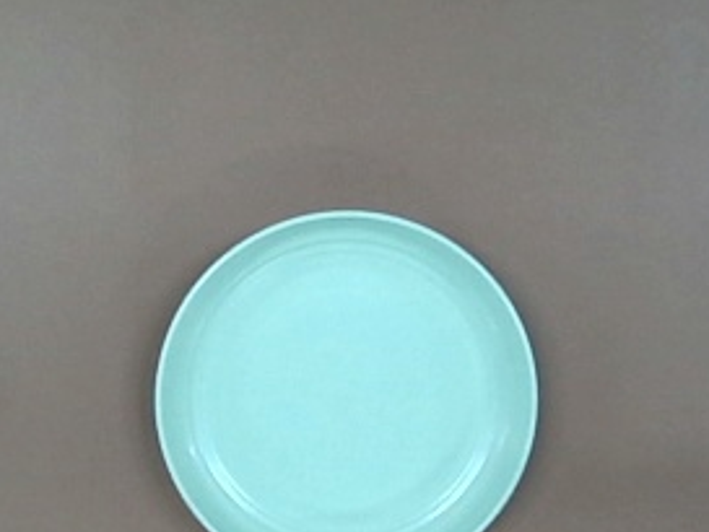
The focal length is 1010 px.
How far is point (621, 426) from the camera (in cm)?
54.7
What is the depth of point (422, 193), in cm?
53.2
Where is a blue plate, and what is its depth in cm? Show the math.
Location: (349, 369)
Endpoints: (157, 399), (536, 399)
Span in pixels = 536 - 157 = 379 px
True span: about 19.8 cm
Distance from the camera = focal length * true span / span in pixels = 1010 * 19.8 / 379 = 52.8 cm
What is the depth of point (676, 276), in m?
0.535
